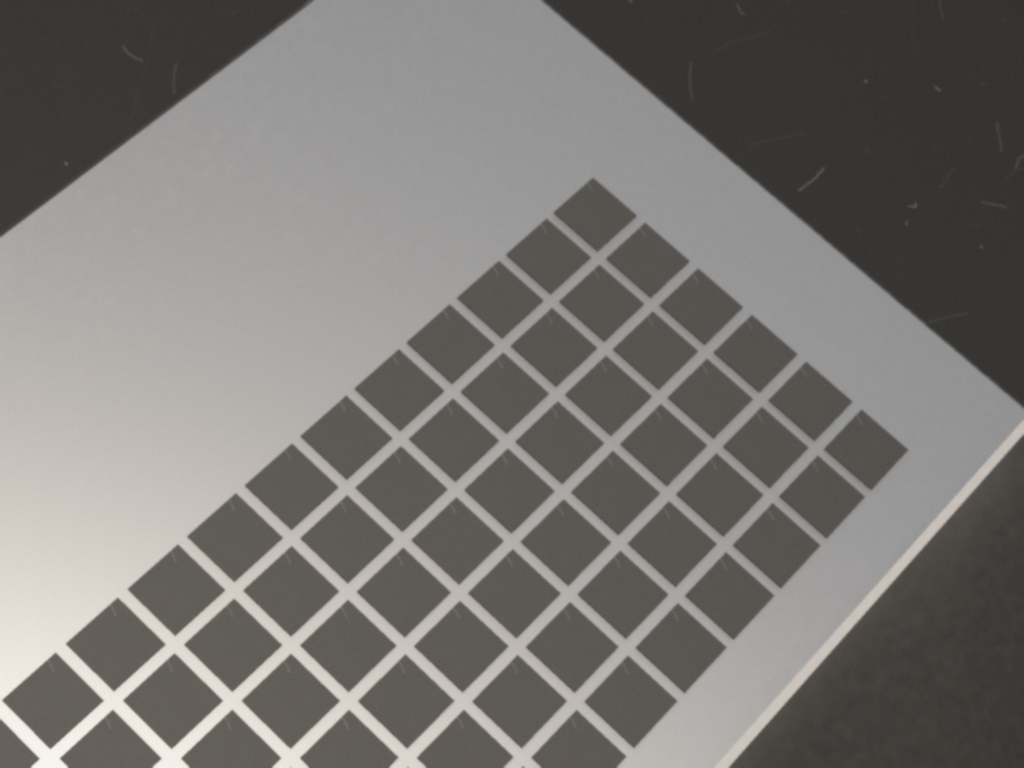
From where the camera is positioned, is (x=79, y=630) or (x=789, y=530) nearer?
(x=79, y=630)

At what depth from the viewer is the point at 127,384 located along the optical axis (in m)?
0.479

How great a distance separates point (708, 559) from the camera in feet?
1.586

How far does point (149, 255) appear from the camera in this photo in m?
0.496

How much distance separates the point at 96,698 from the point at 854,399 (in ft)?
0.680

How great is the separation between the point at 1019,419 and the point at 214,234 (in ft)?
0.711

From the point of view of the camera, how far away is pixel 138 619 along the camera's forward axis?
0.453 m

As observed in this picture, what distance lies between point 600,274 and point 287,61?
104mm

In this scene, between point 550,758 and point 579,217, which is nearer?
point 550,758

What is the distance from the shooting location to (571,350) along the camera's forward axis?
0.502m

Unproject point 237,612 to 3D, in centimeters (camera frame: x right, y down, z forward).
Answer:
(-6.4, 5.4, 45.7)

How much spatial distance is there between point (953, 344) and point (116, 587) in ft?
0.775

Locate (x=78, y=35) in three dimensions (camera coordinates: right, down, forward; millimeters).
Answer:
(-119, -96, 535)

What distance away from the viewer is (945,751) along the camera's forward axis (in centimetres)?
37.1

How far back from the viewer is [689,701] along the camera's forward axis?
18.37 inches

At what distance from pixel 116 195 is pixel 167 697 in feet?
0.442

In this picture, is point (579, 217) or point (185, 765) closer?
point (185, 765)

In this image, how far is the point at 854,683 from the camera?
1.438ft

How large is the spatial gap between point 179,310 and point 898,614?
192 millimetres

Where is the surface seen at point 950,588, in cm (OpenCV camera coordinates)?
(10.0, 4.7, 44.5)

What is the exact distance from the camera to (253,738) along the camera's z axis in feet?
1.460
